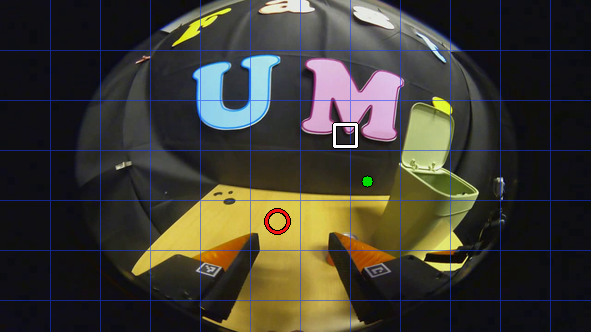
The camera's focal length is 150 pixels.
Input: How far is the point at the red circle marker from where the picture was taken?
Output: Approx. 47.4 cm.
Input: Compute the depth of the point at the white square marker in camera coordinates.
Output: Approx. 47.6 cm.
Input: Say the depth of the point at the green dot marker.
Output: Approx. 56.6 cm.
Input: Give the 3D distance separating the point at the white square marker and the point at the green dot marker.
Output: Approx. 25.1 cm.
